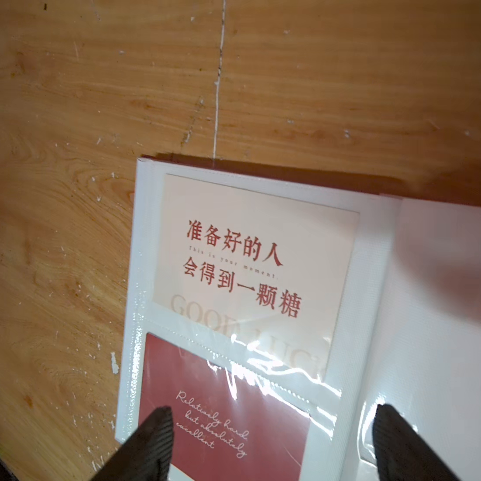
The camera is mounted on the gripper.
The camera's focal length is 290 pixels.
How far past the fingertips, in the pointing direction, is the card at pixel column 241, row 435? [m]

0.069 metres

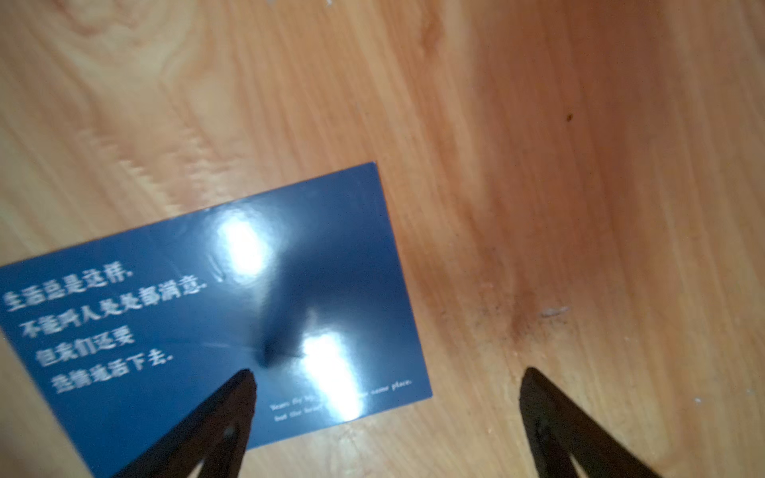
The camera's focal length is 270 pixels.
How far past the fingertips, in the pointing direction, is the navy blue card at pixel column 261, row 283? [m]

0.016 metres

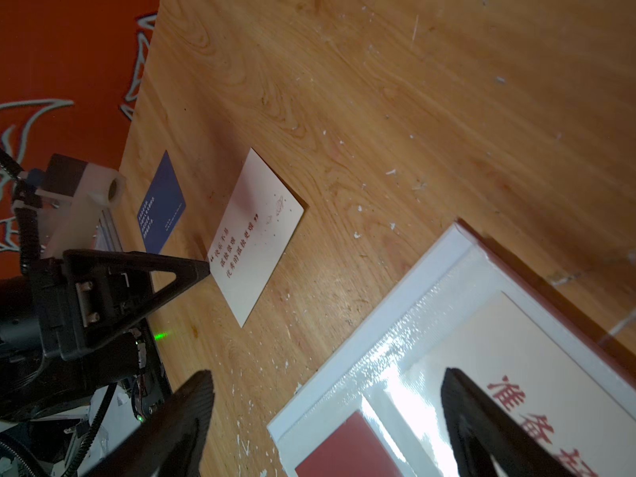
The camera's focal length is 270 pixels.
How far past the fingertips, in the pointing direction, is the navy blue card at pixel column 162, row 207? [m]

0.301 metres

